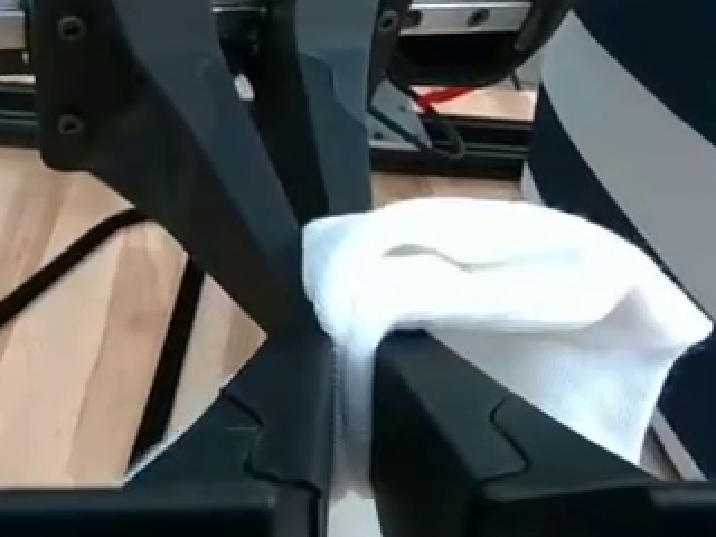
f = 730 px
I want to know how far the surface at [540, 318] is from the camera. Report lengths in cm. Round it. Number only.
10

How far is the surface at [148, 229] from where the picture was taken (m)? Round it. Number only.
0.45

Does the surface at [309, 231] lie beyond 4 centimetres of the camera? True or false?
true

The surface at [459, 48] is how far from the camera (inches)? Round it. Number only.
8

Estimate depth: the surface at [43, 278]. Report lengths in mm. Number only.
394

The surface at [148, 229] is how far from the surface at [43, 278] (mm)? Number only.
76

